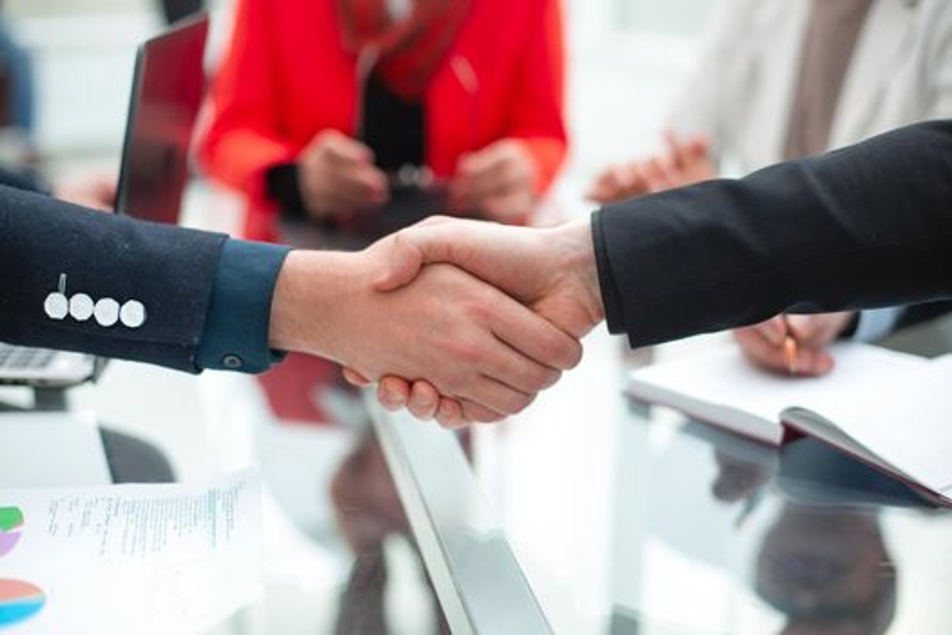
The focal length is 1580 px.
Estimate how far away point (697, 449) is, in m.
1.35
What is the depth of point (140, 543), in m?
1.15
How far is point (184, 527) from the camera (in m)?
1.18
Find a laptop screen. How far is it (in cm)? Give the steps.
Location: (162, 122)
Edges: (144, 218), (182, 22)
Size in the image = sqrt((182 - 144)**2 + (218 - 22)**2) = 200 px
Real size ~ 19.4 cm
Distance = focal length * real size / size in the image = 1580 * 19.4 / 200 = 153.3 cm
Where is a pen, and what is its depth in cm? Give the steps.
Location: (789, 347)
Edges: (786, 316), (791, 374)
Size in the image = sqrt((791 - 786)**2 + (374 - 316)**2) = 58 px
Real size ~ 5.3 cm
Distance = focal length * real size / size in the image = 1580 * 5.3 / 58 = 144.4 cm
